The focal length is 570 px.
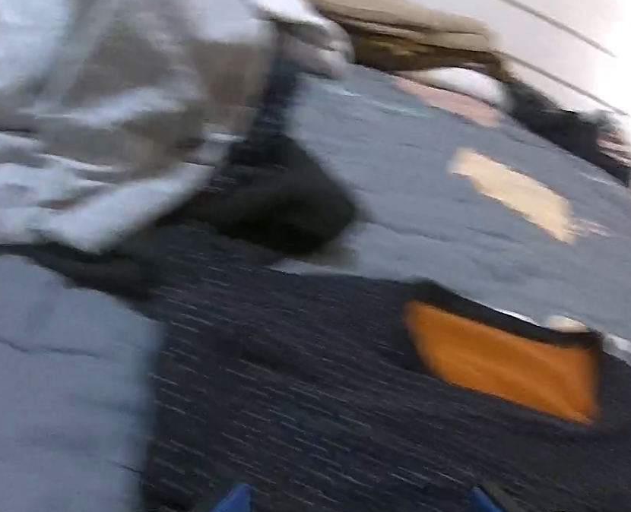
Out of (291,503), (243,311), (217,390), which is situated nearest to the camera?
(291,503)

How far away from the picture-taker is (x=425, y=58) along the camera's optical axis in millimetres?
1283

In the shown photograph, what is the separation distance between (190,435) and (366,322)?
15.4 cm

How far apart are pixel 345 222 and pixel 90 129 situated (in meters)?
0.19

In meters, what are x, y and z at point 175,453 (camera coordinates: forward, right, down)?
(0.194, -0.052, 0.070)

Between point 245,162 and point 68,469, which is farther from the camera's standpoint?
point 245,162

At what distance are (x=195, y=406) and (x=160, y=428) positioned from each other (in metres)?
0.02

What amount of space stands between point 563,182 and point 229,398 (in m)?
0.87

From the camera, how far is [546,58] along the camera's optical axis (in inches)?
61.71

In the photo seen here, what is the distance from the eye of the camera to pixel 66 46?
0.29m

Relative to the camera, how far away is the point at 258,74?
15.59 inches

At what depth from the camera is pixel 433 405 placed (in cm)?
28.3

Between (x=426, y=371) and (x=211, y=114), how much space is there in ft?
0.69

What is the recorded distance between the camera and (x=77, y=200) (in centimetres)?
31.5

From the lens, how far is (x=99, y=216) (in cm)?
31.8

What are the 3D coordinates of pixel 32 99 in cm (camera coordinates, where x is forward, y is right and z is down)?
(29.8, -16.6, -9.8)

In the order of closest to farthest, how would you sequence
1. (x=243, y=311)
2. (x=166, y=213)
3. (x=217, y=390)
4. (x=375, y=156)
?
1. (x=217, y=390)
2. (x=243, y=311)
3. (x=166, y=213)
4. (x=375, y=156)

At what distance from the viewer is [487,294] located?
456 millimetres

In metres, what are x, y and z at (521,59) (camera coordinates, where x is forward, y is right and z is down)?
(1.565, 0.597, -0.611)

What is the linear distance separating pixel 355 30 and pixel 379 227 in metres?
0.84

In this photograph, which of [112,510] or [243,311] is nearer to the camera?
[112,510]

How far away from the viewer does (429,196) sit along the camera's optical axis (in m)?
0.62
